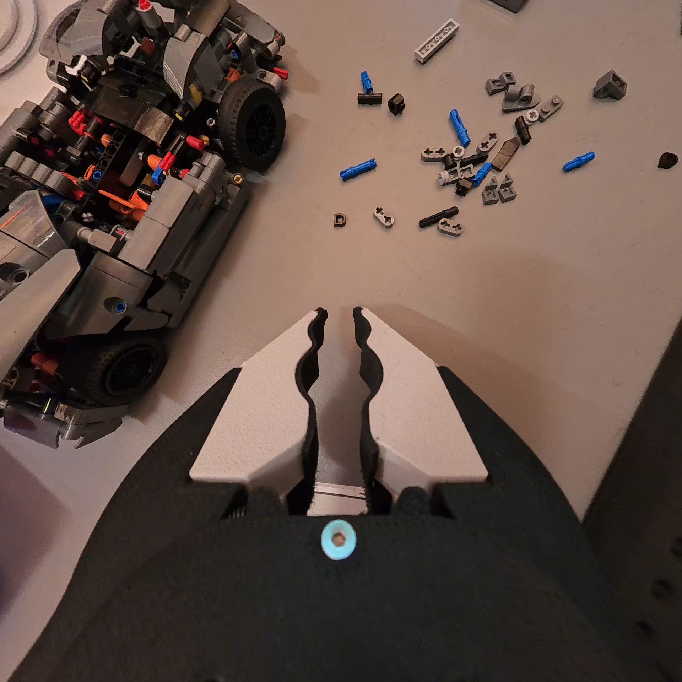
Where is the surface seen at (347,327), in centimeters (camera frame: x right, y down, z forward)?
(0.4, -0.8, 17.7)

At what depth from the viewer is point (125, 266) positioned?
0.137 metres

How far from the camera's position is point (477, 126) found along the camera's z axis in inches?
7.20

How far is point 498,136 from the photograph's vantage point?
177 mm

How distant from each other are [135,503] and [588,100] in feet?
0.964

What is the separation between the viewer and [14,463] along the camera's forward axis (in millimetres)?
184

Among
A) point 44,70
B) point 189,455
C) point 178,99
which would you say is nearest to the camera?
point 189,455

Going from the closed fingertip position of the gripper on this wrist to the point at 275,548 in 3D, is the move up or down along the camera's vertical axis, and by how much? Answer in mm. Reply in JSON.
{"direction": "down", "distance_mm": 50}

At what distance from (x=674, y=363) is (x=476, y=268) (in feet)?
0.378

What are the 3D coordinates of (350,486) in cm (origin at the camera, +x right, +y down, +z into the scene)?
(0.6, 8.5, 16.8)

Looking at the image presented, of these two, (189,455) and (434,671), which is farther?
(189,455)

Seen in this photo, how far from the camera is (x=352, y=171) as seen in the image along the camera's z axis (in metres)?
0.181

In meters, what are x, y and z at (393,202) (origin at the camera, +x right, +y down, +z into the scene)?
(0.033, -0.088, 0.182)

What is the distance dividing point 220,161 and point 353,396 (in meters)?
0.149

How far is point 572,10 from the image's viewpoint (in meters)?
0.185

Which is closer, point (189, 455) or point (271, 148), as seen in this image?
point (189, 455)

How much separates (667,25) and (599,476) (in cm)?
28.0

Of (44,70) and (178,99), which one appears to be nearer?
(178,99)

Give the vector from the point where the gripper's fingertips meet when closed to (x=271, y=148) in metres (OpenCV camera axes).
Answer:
(-0.044, -0.106, 0.029)

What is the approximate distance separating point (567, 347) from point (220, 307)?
0.692ft

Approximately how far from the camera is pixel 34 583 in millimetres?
175

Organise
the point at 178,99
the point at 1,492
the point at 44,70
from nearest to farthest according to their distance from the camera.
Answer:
the point at 178,99, the point at 1,492, the point at 44,70

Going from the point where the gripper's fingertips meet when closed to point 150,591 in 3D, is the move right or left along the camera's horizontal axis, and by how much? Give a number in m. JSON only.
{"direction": "left", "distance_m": 0.029}

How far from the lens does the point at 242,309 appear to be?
0.183m

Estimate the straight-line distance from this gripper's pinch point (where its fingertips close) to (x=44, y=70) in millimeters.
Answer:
285

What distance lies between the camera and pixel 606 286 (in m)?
0.167

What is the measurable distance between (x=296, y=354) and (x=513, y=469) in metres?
0.069
